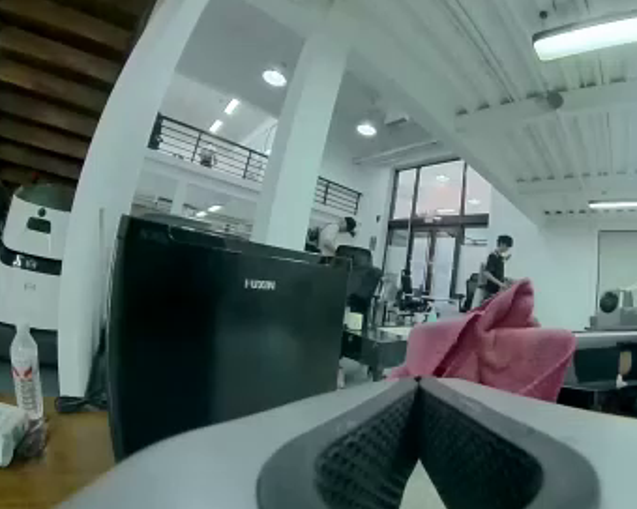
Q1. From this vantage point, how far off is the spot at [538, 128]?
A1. Roughly 2.14 metres from the viewpoint.

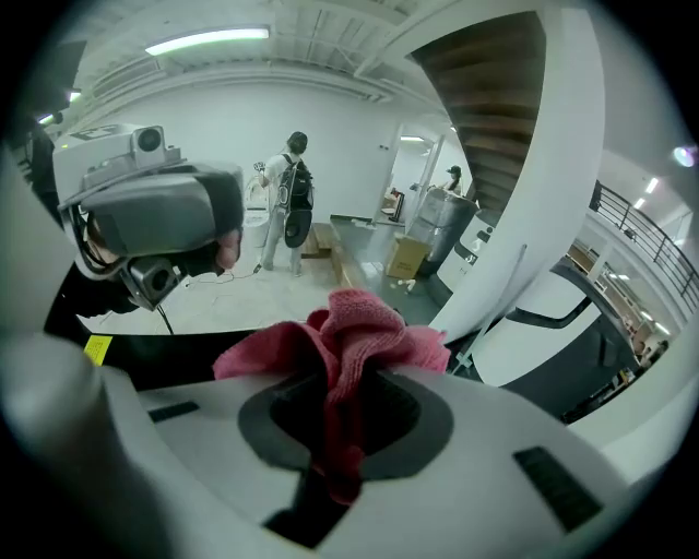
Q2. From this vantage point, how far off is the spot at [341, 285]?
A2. Roughly 2.05 metres from the viewpoint.

